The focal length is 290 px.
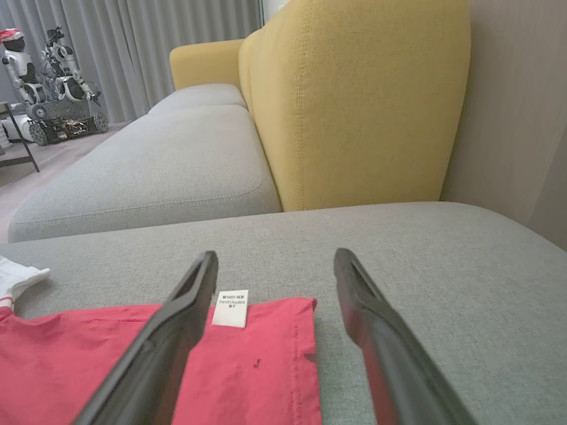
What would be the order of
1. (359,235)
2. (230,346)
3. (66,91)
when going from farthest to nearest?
(66,91)
(359,235)
(230,346)

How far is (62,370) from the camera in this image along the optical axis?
18.7 centimetres

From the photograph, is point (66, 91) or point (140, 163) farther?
point (66, 91)

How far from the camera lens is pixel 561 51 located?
14.33 inches

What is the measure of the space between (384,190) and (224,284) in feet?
1.264

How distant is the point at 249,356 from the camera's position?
194mm

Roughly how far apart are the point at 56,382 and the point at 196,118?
43.01 inches

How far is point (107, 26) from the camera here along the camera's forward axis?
2999 mm

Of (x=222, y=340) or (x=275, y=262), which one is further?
(x=275, y=262)

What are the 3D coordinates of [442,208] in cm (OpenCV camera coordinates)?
(22.8, -0.6, 42.7)

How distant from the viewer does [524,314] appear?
0.230 m

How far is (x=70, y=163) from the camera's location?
2068 mm

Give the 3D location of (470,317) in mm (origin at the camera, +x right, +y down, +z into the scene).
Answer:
(148, 84, 228)

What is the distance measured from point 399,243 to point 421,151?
0.872 feet

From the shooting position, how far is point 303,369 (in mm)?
177

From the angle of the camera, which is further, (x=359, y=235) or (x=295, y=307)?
(x=359, y=235)

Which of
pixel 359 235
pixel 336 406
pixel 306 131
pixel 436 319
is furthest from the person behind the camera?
pixel 306 131

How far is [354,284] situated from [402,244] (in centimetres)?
25.9

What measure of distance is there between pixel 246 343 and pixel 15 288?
0.238 meters

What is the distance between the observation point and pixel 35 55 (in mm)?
2973

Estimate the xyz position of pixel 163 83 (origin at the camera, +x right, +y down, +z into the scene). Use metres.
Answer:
(-1.347, -1.444, 3.312)

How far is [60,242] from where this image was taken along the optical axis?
1.231 ft

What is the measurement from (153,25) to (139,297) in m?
3.666
